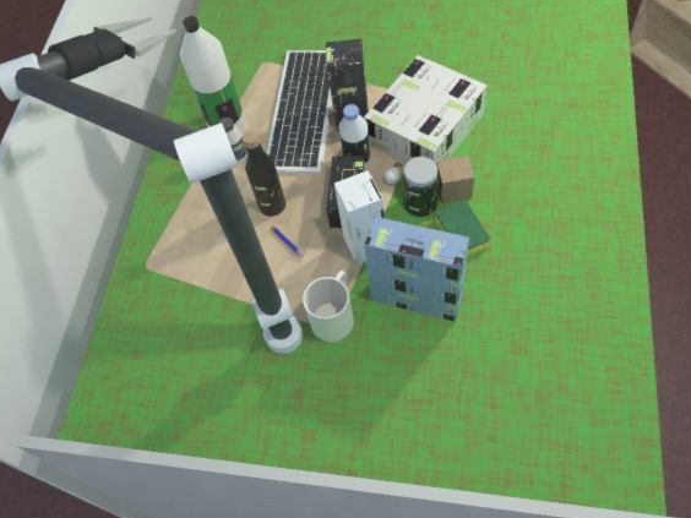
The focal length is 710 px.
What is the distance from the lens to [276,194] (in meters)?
1.46

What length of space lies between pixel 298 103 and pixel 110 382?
2.443 feet

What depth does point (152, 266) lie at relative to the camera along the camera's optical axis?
1.48 m

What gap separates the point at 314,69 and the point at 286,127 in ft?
0.60

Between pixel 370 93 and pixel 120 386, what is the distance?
853 mm

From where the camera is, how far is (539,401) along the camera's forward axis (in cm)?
126.9

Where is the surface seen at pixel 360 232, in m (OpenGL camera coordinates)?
(0.028, 0.051, -1.339)

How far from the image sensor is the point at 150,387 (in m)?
1.35

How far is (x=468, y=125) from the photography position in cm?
154.2

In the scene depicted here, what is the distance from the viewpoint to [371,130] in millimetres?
1521

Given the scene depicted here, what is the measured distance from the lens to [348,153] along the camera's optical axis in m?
1.50

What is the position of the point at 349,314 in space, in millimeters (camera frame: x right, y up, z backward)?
(8, -102, -1315)

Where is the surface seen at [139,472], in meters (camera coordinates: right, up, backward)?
(-0.367, -0.378, -1.252)

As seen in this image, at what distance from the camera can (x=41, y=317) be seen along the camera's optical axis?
1435 mm

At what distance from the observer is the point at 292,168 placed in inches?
61.11

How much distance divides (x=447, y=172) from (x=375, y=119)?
19.4 cm

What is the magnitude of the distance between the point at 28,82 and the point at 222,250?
0.55m
